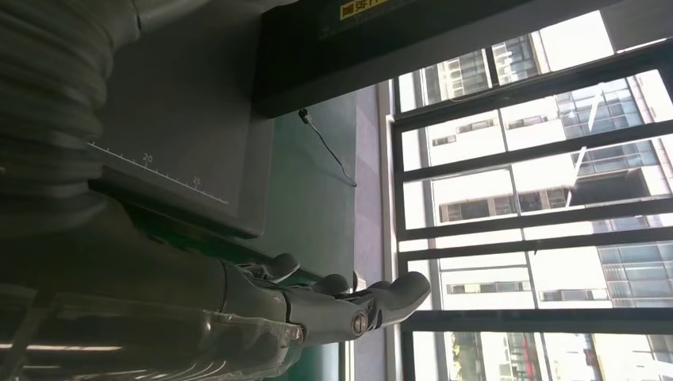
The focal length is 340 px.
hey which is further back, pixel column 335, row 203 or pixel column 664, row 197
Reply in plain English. Pixel column 664, row 197.
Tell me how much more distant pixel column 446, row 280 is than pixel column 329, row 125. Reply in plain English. Pixel column 446, row 280 is 1.91 metres farther back.
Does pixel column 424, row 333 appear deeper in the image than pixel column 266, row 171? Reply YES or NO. YES
